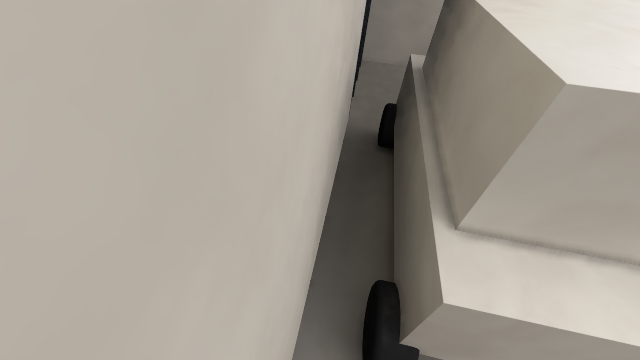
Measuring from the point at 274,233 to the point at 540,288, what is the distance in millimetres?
848

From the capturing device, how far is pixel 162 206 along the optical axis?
0.09m

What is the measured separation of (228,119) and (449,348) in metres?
1.12

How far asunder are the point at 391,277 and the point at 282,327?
1.27 m

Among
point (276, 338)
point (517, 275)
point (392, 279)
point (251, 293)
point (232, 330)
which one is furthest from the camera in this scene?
point (392, 279)

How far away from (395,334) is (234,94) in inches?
44.44

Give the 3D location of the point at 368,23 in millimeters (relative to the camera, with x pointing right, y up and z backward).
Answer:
(684, 2209, -3627)

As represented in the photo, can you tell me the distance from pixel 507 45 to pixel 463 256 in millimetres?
624

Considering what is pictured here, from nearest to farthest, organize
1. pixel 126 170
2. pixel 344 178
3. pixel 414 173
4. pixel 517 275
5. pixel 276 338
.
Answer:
pixel 126 170 < pixel 276 338 < pixel 517 275 < pixel 414 173 < pixel 344 178

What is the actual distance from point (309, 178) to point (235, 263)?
0.27 metres

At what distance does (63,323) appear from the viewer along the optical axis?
0.209 ft

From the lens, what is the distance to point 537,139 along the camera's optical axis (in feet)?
1.90

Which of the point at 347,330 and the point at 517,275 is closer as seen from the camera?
the point at 517,275

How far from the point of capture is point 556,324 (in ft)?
2.16

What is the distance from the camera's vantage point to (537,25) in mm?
799

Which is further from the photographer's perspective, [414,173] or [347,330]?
[347,330]

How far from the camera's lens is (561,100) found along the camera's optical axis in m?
0.52

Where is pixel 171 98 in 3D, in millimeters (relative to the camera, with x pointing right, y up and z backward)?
(-50, 27, -86)

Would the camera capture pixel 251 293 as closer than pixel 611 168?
Yes

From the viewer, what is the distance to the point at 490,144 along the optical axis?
28.50 inches

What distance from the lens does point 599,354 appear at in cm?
70.7

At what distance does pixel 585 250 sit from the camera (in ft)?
2.60

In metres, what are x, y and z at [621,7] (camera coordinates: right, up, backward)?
(1.294, 0.741, -1.103)
